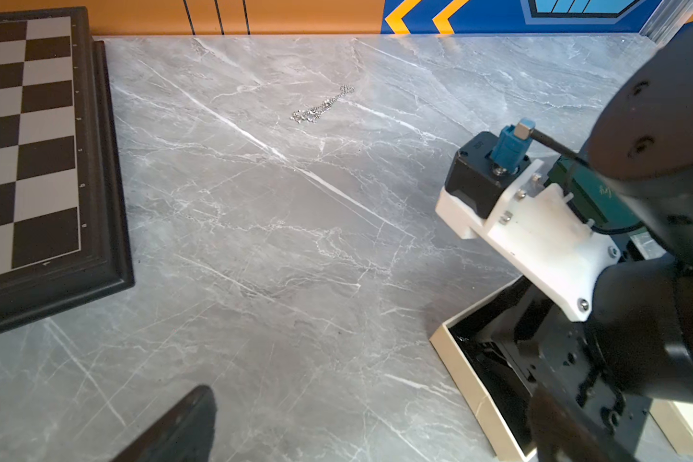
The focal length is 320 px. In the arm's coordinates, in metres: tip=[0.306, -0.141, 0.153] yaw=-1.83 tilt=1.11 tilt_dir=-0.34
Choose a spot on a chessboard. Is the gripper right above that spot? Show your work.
Chessboard: pixel (25, 213)
Spot straight below the gripper: (339, 440)
Gap right in the picture ~ -0.223 m
Gap up in the picture ~ 0.116 m
Picture right, in the arm's axes = (cos(yaw), sin(yaw)) = (cos(-1.83), sin(-1.83)) = (-0.256, -0.967)
Picture up, in the arm's axes = (-sin(yaw), cos(yaw)) = (0.967, -0.256)
Move = gap right * picture right + gap up * picture up = -0.223 * (-0.256, -0.967) + 0.116 * (0.967, -0.256) = (0.169, 0.186) m
New position = tip + move = (0.306, -0.141) + (0.169, 0.186) = (0.475, 0.045) m
Distance to move = sqrt(0.169**2 + 0.186**2) = 0.251 m
Lined up (within 0.02 m)? 0.251 >= 0.02, so no
